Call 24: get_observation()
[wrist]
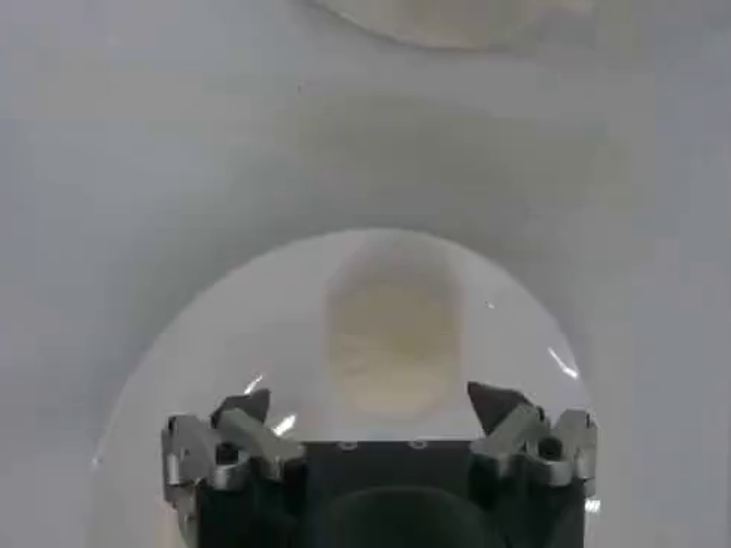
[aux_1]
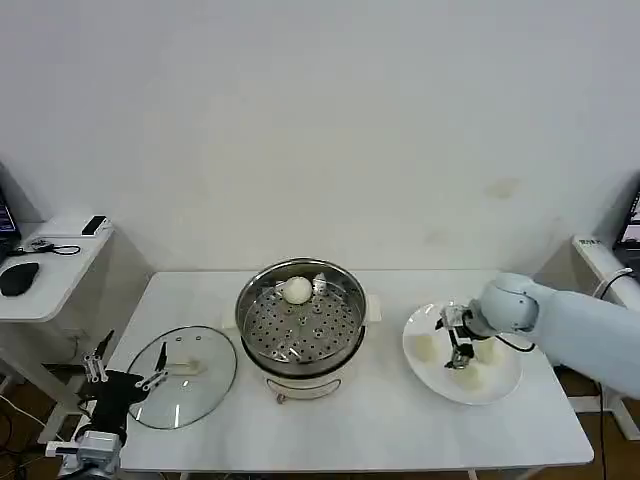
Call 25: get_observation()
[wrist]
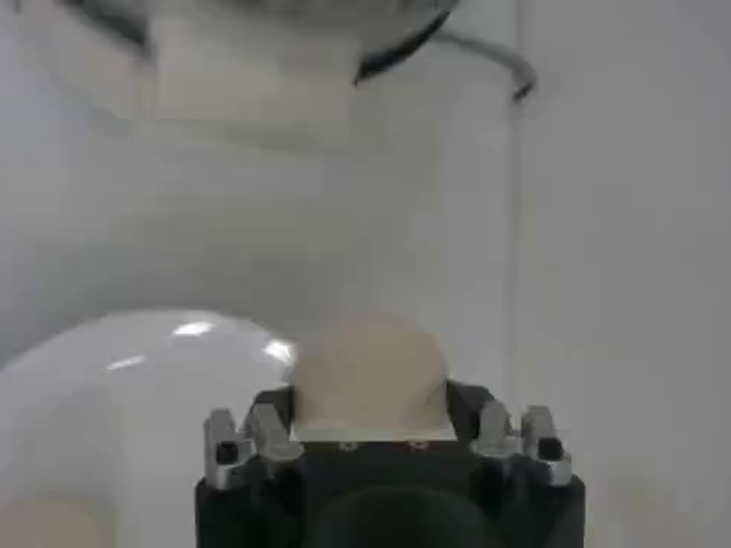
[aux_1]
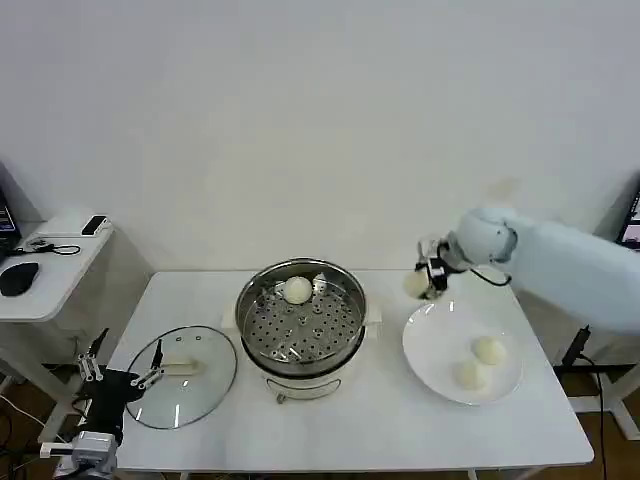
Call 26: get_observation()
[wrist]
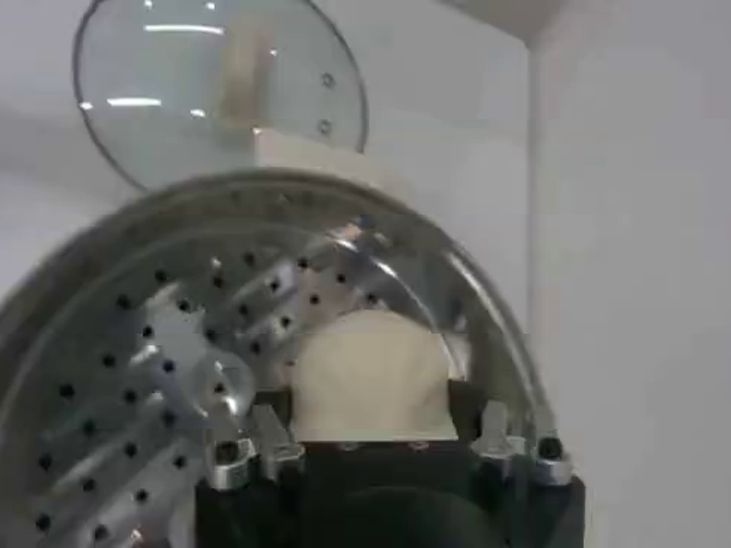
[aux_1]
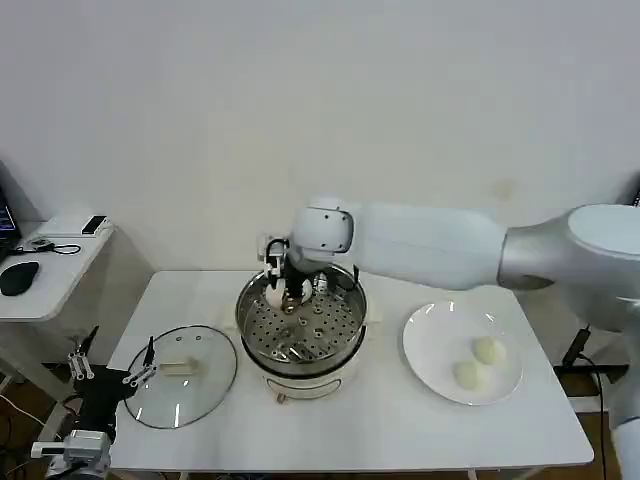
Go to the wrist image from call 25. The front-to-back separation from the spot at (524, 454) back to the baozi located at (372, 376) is 5.5 cm.
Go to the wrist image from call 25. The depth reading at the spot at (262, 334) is 36.0 cm.
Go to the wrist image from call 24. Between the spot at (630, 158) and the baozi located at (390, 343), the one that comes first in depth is the baozi located at (390, 343).
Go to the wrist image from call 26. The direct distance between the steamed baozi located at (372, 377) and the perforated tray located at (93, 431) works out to 16.3 cm.
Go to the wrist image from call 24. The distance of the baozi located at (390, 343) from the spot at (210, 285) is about 11.4 cm.
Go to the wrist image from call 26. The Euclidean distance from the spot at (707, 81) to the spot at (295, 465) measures 50.0 cm.
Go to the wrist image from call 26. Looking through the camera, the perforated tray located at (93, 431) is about 24.9 cm away.
